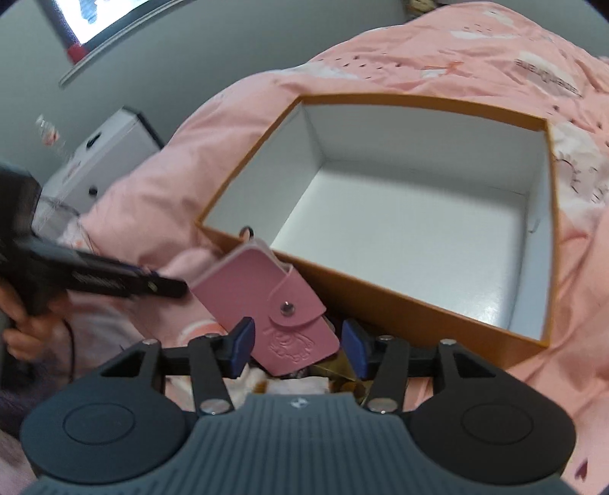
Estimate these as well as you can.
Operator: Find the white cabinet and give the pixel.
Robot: (110, 152)
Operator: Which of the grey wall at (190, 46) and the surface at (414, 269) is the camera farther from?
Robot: The grey wall at (190, 46) is deeper.
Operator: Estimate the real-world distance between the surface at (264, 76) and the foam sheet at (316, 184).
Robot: I can't tell, because I don't see any foam sheet.
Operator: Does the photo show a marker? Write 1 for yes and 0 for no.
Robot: 0
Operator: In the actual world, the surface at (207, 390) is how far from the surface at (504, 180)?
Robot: About 357 mm, straight-line.
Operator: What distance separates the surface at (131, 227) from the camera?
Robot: Its depth is about 293 mm.
